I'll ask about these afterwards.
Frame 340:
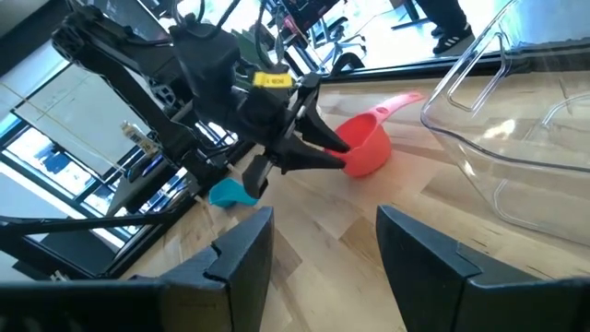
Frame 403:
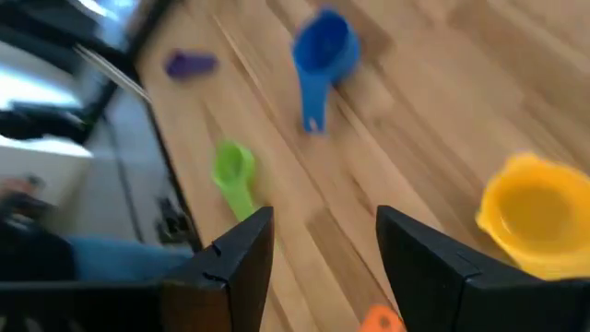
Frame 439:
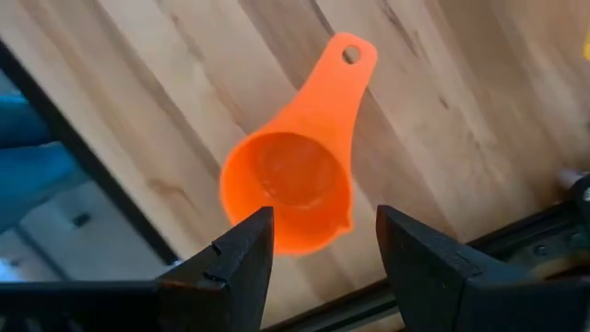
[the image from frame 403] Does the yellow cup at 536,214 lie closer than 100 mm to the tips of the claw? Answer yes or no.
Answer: no
